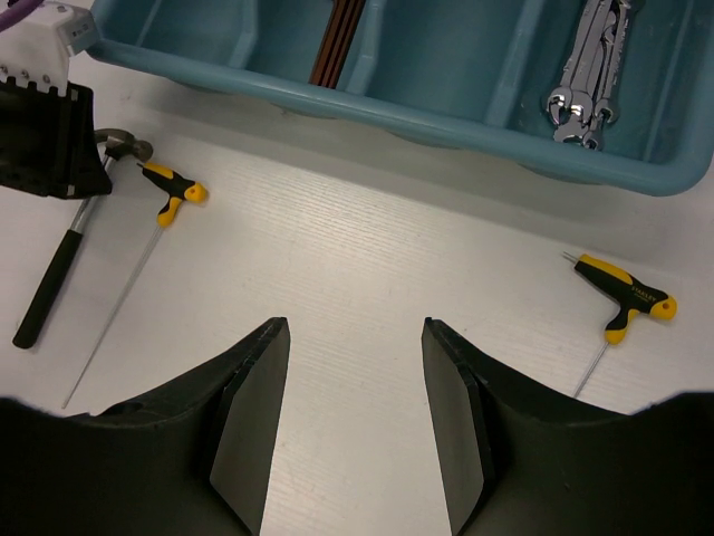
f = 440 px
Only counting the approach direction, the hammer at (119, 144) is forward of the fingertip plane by 308 mm.
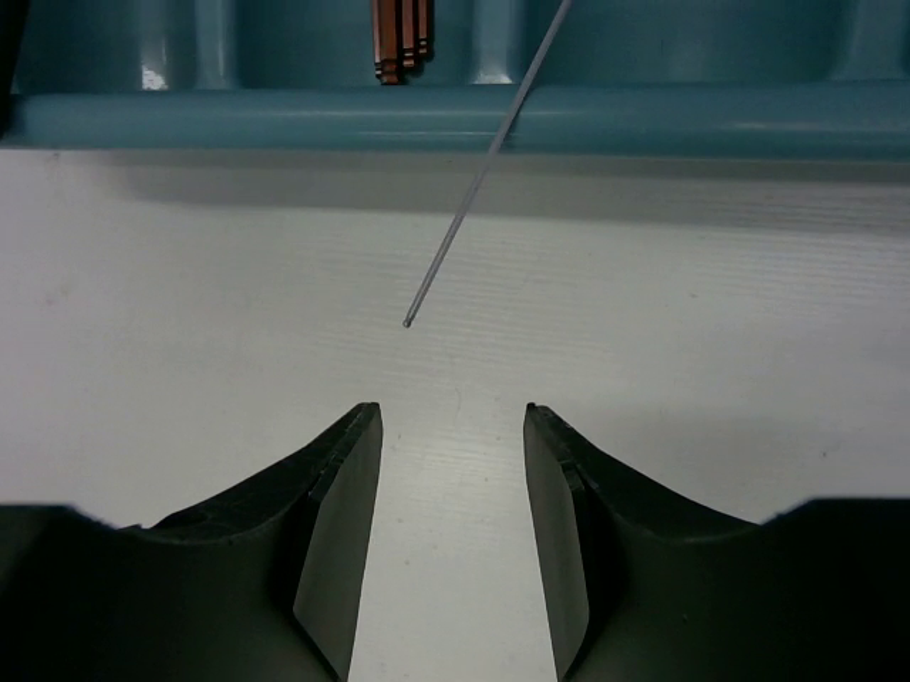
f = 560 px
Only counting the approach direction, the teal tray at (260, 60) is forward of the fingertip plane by 169 mm.
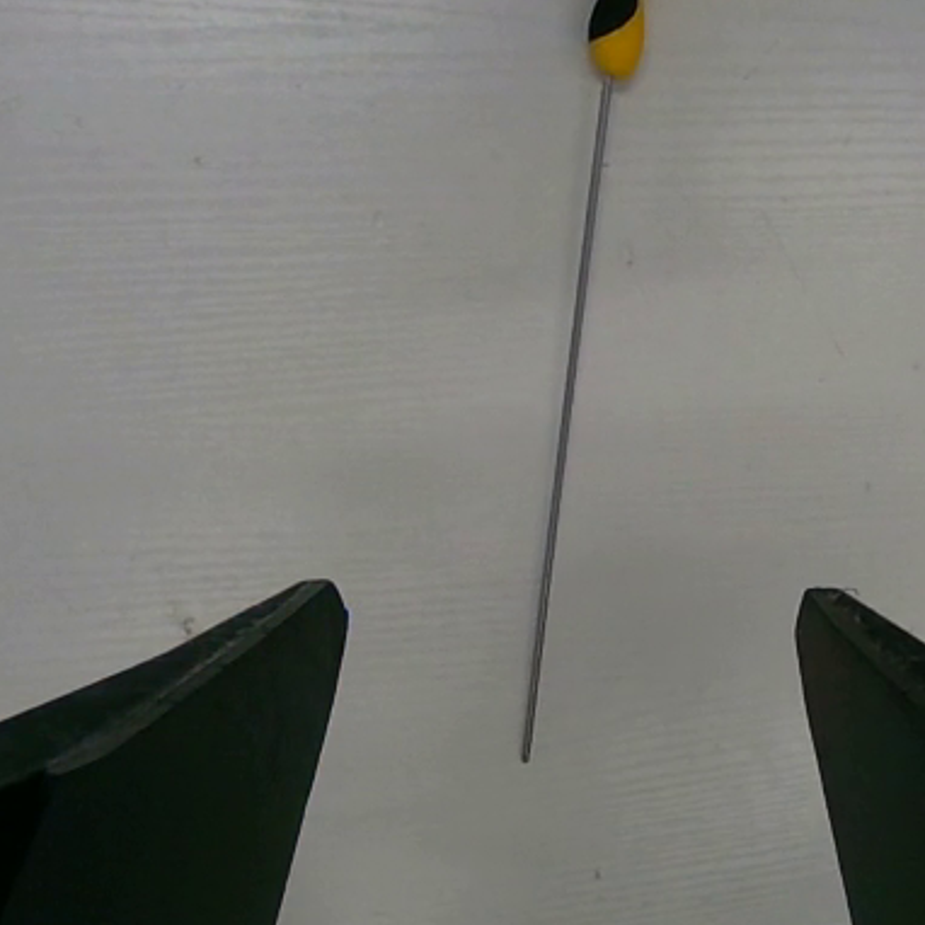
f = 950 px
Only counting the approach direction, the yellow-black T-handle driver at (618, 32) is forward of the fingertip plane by 154 mm.
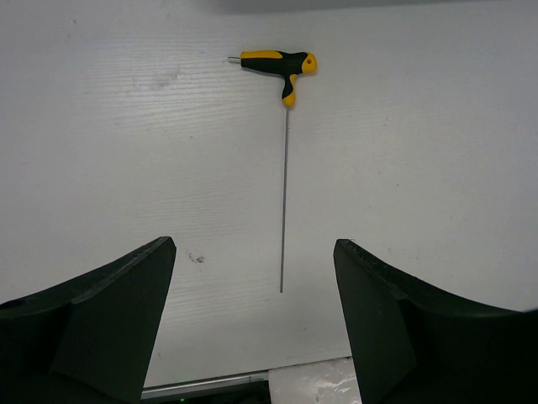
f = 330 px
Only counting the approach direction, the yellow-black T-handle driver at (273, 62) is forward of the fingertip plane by 237 mm.
